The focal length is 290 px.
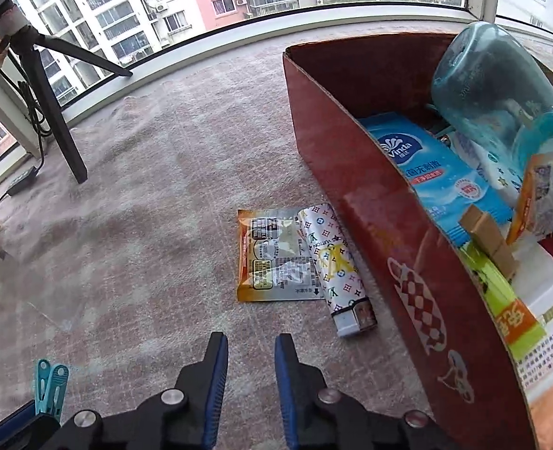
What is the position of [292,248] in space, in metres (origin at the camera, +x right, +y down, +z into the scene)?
(0.010, 0.014, 0.178)

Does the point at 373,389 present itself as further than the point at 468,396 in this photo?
Yes

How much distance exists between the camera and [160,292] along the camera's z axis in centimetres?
17.7

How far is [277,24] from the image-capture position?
0.364 m

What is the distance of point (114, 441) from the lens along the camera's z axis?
0.052 metres

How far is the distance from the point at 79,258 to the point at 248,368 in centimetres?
16.9

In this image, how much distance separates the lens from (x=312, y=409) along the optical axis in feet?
0.230

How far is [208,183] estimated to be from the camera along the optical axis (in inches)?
8.72

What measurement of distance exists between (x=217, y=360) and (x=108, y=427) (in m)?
0.047

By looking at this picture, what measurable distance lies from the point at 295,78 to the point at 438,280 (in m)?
0.122

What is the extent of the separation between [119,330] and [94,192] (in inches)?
5.84

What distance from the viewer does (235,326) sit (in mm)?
158

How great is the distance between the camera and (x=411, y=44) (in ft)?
0.532

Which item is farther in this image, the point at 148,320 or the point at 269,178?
the point at 269,178

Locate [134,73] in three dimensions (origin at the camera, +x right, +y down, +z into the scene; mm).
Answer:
(-194, -224, 341)

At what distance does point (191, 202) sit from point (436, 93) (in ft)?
0.610

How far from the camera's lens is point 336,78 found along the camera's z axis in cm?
17.2

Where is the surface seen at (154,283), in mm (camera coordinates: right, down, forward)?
(-82, 38, 181)

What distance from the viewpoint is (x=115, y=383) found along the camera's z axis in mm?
144

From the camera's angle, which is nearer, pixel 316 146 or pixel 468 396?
pixel 468 396

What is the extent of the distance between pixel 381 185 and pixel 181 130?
0.221 m

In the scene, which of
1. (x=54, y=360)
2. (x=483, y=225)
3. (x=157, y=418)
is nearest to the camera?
(x=157, y=418)

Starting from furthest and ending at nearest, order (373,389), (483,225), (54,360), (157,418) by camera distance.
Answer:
(54,360) > (373,389) > (483,225) > (157,418)
